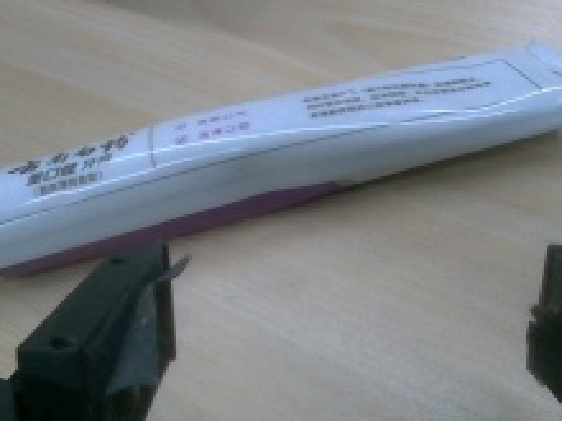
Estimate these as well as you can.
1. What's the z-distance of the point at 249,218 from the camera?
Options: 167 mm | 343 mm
167 mm
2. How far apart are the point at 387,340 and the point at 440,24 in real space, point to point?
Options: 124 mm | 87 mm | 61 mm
124 mm
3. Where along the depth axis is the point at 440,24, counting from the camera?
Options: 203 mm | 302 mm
203 mm
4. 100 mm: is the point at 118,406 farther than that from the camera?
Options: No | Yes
No
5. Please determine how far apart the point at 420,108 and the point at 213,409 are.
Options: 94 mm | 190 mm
94 mm
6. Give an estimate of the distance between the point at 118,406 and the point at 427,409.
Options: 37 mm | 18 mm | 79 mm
79 mm
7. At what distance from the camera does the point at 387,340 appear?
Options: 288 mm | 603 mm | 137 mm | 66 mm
137 mm
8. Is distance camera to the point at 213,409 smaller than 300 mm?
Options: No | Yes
Yes
